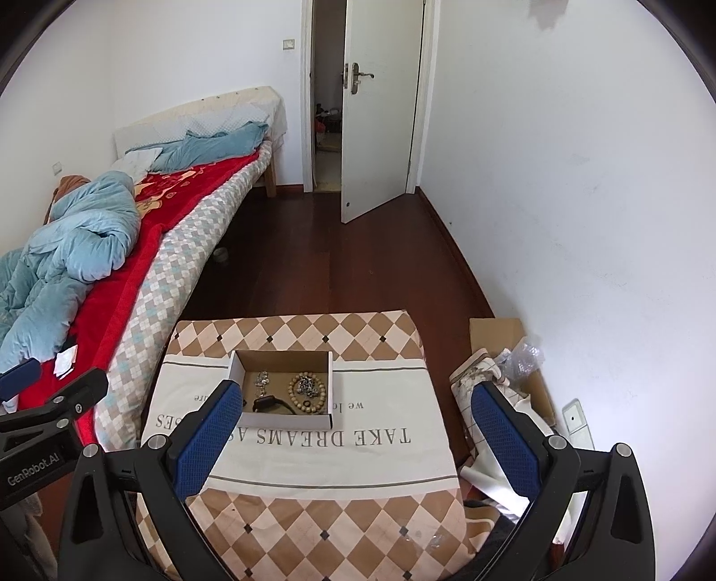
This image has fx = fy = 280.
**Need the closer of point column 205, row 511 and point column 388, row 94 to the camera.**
point column 205, row 511

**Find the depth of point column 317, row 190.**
roughly 2.20 meters

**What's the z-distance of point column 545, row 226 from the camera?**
roughly 0.76 meters

